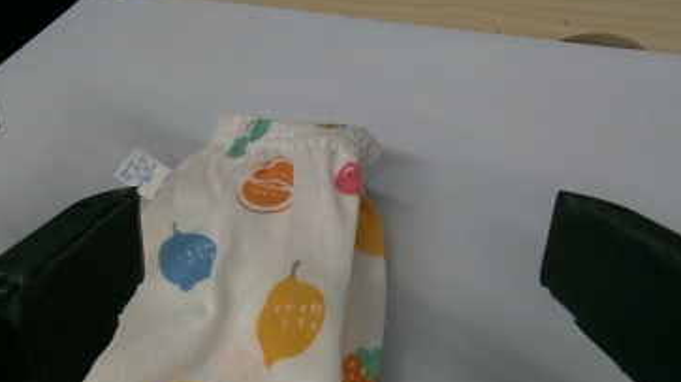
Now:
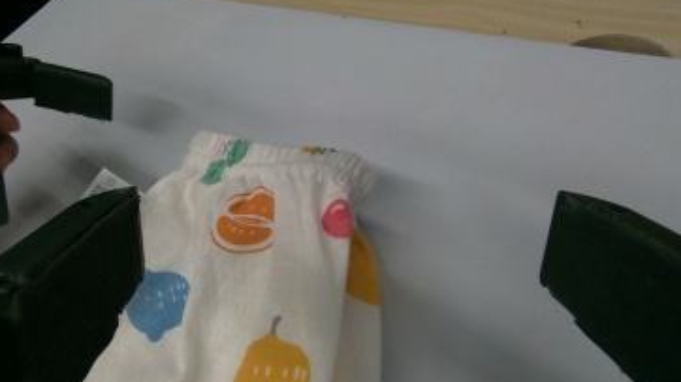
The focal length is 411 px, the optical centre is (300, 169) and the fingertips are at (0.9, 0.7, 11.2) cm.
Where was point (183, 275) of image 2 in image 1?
[210, 237]
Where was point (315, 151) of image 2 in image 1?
[328, 126]
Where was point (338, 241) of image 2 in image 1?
[349, 197]
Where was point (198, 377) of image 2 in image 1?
[225, 320]
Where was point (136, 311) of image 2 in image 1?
[168, 267]
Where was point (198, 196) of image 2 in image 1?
[223, 168]
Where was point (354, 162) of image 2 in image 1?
[363, 135]
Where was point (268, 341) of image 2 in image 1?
[288, 282]
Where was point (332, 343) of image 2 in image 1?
[343, 285]
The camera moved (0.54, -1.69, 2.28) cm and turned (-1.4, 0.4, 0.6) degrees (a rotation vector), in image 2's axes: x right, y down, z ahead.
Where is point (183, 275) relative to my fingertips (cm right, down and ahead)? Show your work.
In image 1: (210, 237)
Lens distortion: small
Without the rotation = (210, 237) rotated by (1.4, -0.4, -0.6) degrees = (208, 228)
Disparity in y = 228 - 275 = -47 px
Pixels from centre = 228 - 169 = 59 px
Depth = (focal length * move down - pixels from centre * move ahead) / disparity = (411 * (-1.69) - 59 * 2.28) / (-47) = (-694.59 - 134.52) / (-47) = -829.11 / (-47) = 17.6 cm
Right of the camera = (x - centre x) * depth / focal length = (183 - 300) * 17.6 / 411 = -5.0 cm
Down from the camera = (y - centre y) * depth / focal length = (275 - 169) * 17.6 / 411 = 4.5 cm
From the fingertips = (right, down, depth) - fingertips = (-5.0, 4.5, 17.6) - (0.9, 0.7, 11.2) = (-5.9, 3.8, 6.4) cm
Would the fingertips close on that exact spot? no
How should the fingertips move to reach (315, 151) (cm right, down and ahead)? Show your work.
In image 1: (328, 126)
Lens distortion: small
Without the rotation = (328, 126) rotated by (1.4, -0.4, -0.6) degrees = (325, 116)
Disparity in y = 116 - 151 = -35 px
Pixels from centre = 116 - 169 = -53 px
Depth = (focal length * move down - pixels from centre * move ahead) / disparity = (411 * (-1.69) - (-53) * 2.28) / (-35) = (-694.59 - (-120.84)) / (-35) = -573.75 / (-35) = 16.4 cm
Right of the camera = (x - centre x) * depth / focal length = (315 - 300) * 16.4 / 411 = 0.6 cm
Down from the camera = (y - centre y) * depth / focal length = (151 - 169) * 16.4 / 411 = -0.7 cm
From the fingertips = (right, down, depth) - fingertips = (0.6, -0.7, 16.4) - (0.9, 0.7, 11.2) = (-0.3, -1.4, 5.2) cm
Would the fingertips close on that exact spot? no
